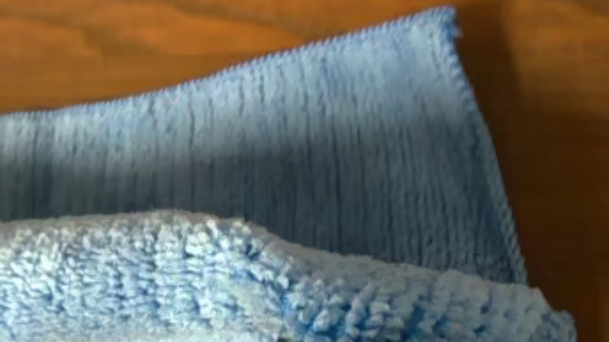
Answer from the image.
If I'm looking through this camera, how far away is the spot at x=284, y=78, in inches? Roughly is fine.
7in

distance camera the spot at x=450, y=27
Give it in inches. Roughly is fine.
6in

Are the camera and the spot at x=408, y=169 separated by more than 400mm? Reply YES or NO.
NO

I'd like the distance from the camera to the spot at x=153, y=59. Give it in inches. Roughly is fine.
8in

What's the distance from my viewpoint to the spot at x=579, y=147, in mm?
143mm

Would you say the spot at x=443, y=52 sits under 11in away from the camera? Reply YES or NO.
YES

